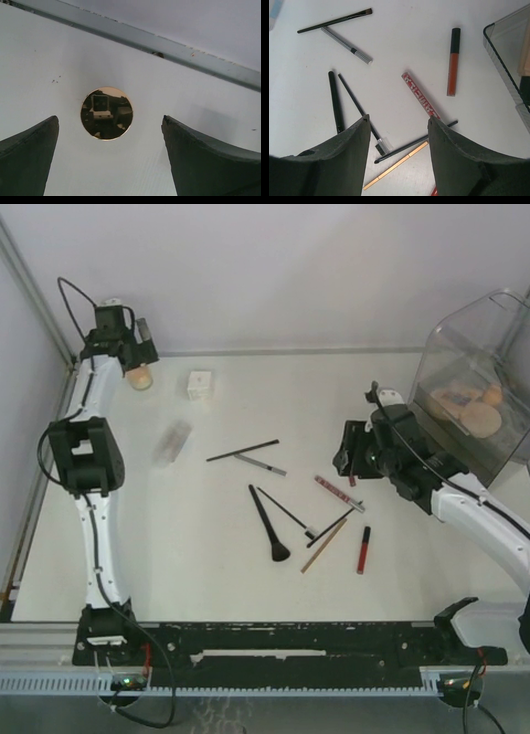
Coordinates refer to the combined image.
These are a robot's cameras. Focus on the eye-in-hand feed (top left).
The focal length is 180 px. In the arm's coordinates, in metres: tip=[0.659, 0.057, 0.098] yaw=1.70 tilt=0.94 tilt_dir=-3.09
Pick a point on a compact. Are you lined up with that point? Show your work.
Compact: pixel (106, 113)
Going straight down, the gripper lands at: (107, 117)
Gap right in the image ≈ 0.000 m
Gap up in the image ≈ 0.004 m
Image right, in the arm's axes = (cos(yaw), sin(yaw)) = (cos(1.70), sin(1.70)) = (-0.129, 0.992)
Image up, in the arm's axes = (-sin(yaw), cos(yaw)) = (-0.992, -0.129)
Move = gap right × image right + gap up × image up = 0.000 × (-0.129, 0.992) + 0.004 × (-0.992, -0.129) = (-0.004, -0.001) m
New position = tip + move = (0.659, 0.057) + (-0.004, -0.001) = (0.655, 0.056) m
Length of the move = √((-0.004)² + (-0.001)²) = 0.004 m
Lined up (within 0.02 m)? 0.004 < 0.02, so yes
